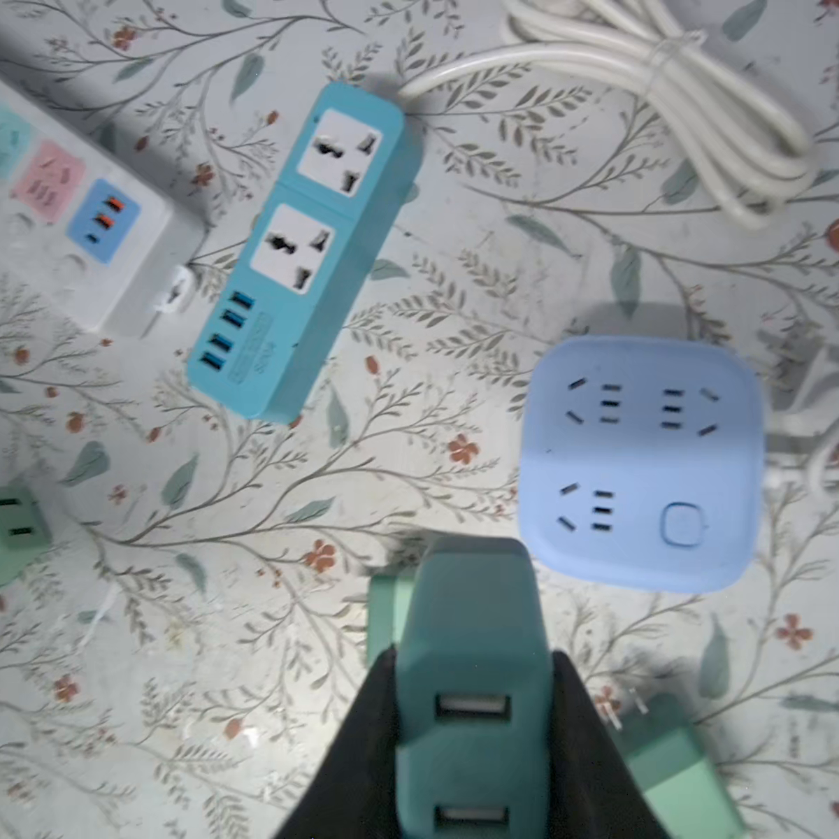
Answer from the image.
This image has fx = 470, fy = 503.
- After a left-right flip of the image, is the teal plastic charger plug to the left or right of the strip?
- Left.
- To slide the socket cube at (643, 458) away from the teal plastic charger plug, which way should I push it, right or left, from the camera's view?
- Right.
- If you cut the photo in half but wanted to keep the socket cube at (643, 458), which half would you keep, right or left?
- Right.
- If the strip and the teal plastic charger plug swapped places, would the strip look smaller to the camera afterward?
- No.
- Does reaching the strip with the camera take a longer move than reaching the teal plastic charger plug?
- Yes.
